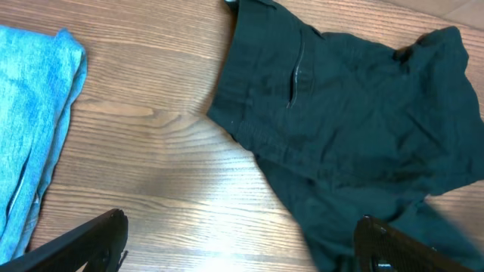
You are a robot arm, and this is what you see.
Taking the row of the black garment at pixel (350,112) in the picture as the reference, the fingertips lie below it.
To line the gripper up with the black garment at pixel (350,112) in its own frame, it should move 18 centimeters right and 7 centimeters down.
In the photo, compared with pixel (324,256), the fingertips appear higher.
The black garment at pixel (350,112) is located 36 centimeters from the end effector's fingertips.
